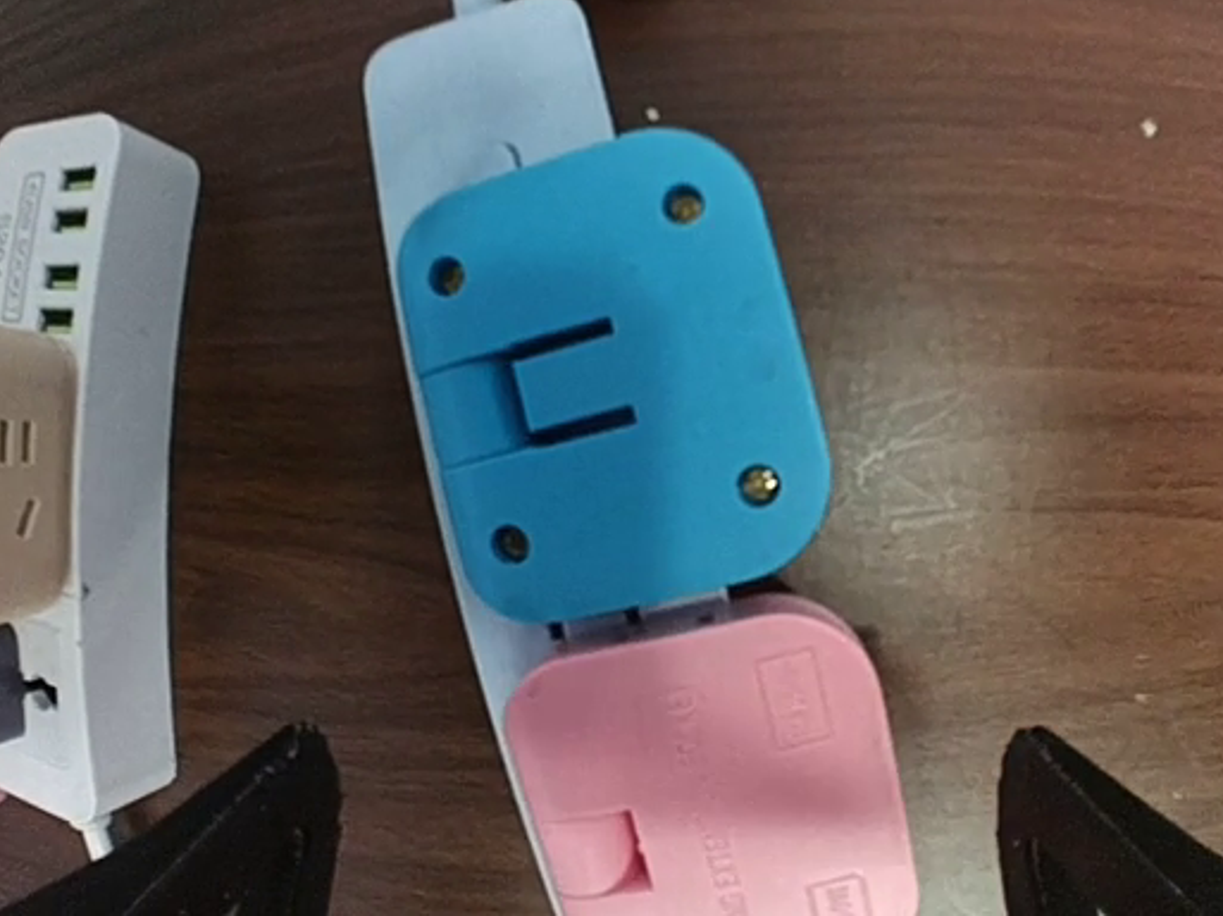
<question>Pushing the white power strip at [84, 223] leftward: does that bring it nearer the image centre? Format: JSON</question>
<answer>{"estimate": "no"}</answer>
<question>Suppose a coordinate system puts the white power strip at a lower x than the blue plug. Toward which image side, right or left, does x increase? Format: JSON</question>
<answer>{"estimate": "right"}</answer>
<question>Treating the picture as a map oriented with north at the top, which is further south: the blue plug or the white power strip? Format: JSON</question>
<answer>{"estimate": "the blue plug"}</answer>
